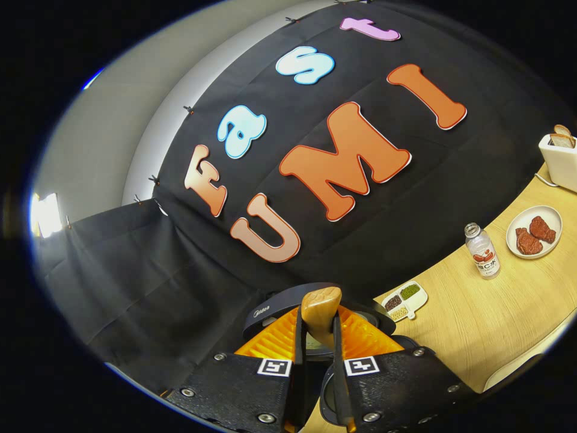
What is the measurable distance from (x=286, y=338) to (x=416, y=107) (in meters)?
0.70

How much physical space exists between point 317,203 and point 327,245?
187 mm

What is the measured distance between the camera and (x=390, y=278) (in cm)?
65.1

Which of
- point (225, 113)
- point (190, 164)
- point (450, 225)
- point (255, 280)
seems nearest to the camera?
point (450, 225)

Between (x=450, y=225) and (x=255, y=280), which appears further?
(x=255, y=280)

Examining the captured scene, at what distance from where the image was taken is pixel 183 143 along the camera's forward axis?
839mm

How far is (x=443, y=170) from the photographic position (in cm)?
45.1

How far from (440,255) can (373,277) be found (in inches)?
11.28

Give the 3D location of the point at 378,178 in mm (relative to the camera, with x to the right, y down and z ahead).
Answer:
(281, -137, 549)

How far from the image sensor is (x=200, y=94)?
2.355 ft

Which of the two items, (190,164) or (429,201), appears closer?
(429,201)

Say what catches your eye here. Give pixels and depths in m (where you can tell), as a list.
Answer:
- cooker lid [265,310]: 0.235 m
- small bottle [482,251]
- spoon handle [320,310]: 0.108 m
- table [487,319]

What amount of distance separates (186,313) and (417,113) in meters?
1.22

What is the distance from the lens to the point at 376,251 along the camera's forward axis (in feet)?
2.09

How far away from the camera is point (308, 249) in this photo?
0.75 meters

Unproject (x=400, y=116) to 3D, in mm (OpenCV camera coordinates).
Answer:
(334, -359, 450)

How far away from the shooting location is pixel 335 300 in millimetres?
110

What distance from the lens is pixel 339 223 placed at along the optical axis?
65.8cm
